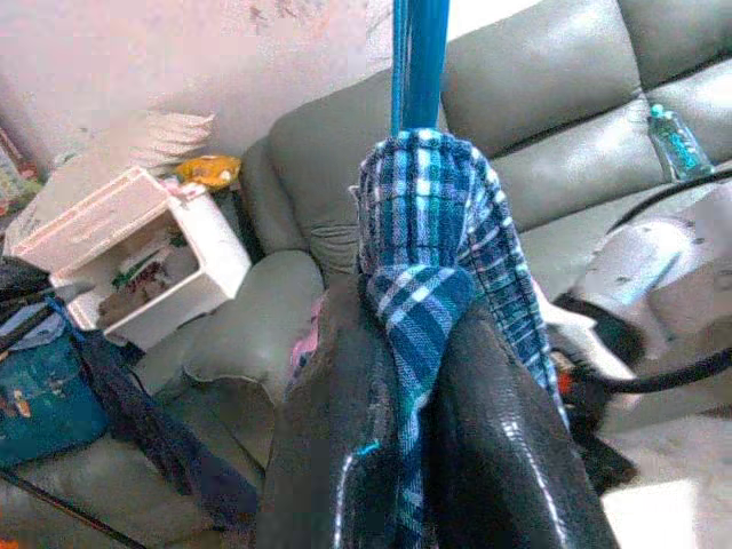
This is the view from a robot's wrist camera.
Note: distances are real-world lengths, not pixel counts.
**distance pixel <93, 294> and pixel <429, 462>**
about 1.287 metres

**How far back is pixel <180, 430> relative to pixel <429, 462>, as seen by the camera?**
about 0.779 metres

**If you stretched a string from pixel <586, 283> straight to pixel <68, 227>, how long would it be?**
about 1.130 metres

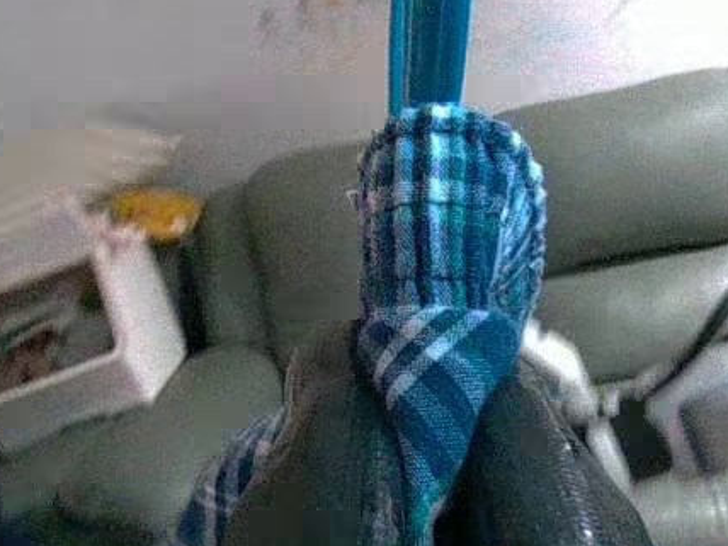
**distance pixel <555, 441> and pixel <383, 380>**
about 0.017 metres

**If you stretched a string from pixel <386, 376> straight to pixel <538, 533>, how long would it be?**
about 0.020 metres

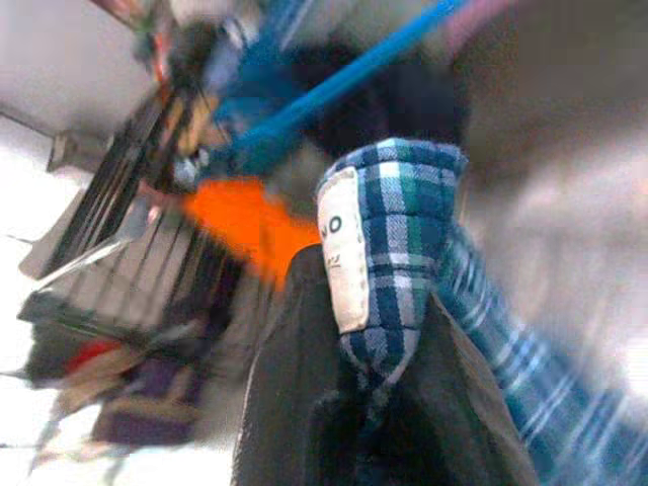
**distance pixel <397, 192> and pixel <420, 148>**
about 0.009 metres

**If you stretched a string from pixel <351, 332> straight to pixel <439, 317>, how long would it be?**
about 0.015 metres

